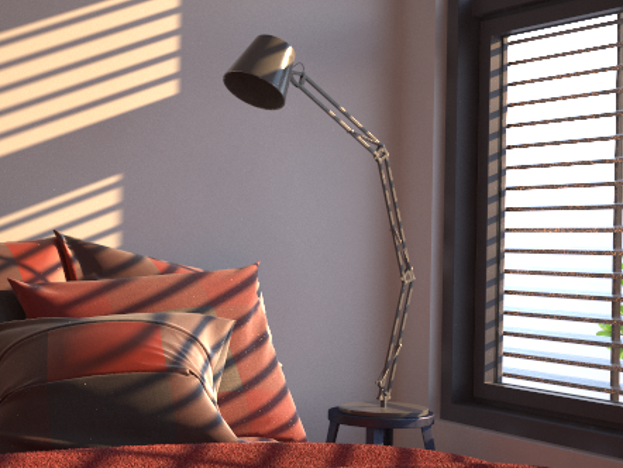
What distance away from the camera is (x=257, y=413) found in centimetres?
323

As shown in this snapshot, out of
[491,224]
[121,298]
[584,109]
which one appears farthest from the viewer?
[491,224]

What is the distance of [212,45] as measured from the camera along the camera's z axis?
162 inches

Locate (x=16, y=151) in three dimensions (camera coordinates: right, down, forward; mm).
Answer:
(-902, -253, 3758)

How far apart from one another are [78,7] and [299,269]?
3.80 feet

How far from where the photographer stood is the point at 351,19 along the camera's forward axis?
4.40 meters

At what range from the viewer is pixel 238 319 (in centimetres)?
340

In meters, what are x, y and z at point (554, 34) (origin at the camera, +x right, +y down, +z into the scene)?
(0.77, -0.64, 4.10)

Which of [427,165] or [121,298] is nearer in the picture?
[121,298]

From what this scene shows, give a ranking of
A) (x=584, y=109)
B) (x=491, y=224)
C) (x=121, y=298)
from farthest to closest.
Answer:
1. (x=491, y=224)
2. (x=584, y=109)
3. (x=121, y=298)

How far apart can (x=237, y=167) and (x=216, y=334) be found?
104cm

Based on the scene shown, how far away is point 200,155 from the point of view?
161 inches

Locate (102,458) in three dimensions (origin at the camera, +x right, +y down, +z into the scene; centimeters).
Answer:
(-37, 39, 216)

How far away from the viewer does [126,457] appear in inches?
85.9

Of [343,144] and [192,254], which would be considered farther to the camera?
[343,144]

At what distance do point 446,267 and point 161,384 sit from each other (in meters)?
1.74

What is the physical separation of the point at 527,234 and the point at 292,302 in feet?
2.66

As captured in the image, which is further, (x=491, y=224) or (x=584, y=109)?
(x=491, y=224)

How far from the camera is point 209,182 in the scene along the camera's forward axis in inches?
162

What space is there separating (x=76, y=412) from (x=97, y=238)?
1204 millimetres

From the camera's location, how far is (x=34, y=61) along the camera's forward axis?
379 centimetres

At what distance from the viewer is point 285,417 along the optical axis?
3284 mm

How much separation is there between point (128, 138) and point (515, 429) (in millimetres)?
1537
